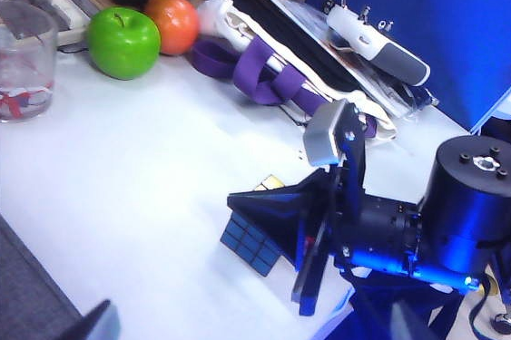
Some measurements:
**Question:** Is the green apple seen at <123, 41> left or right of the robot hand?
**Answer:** left

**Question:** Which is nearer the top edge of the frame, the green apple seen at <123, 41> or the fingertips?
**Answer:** the green apple seen at <123, 41>

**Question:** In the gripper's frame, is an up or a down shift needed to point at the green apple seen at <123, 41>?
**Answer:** down

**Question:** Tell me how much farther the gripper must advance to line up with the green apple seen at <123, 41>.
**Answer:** 0.389 meters

